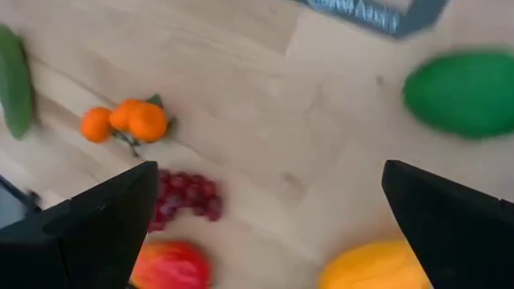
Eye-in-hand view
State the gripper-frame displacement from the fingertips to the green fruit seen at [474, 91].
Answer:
Right: 145 millimeters / up: 3 millimeters / forward: 101 millimeters
